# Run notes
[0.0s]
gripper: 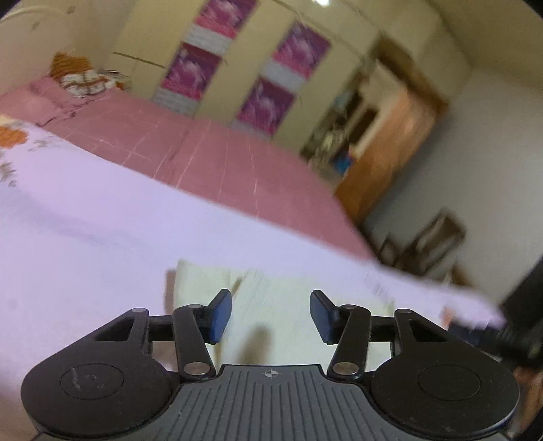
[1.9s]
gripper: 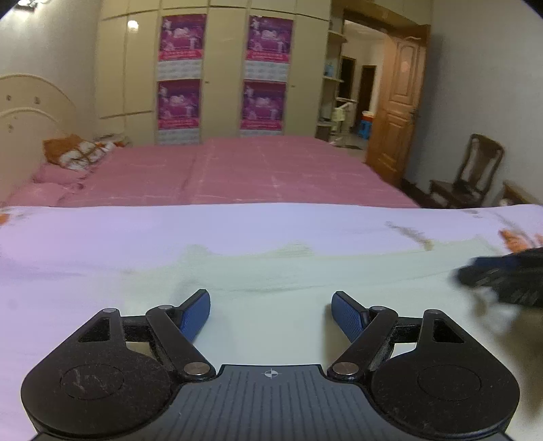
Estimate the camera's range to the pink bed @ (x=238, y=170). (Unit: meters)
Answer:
about 1.1 m
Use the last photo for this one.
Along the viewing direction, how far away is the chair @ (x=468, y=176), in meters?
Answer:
about 1.8 m
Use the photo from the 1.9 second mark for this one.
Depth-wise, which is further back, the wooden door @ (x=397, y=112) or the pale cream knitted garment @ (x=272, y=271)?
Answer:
the wooden door
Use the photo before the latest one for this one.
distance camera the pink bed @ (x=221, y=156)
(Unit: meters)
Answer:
about 1.1 m
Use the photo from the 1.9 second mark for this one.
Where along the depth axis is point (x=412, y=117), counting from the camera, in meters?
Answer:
about 2.2 m
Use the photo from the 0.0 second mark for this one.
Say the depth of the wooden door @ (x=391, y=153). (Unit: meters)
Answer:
about 2.8 m
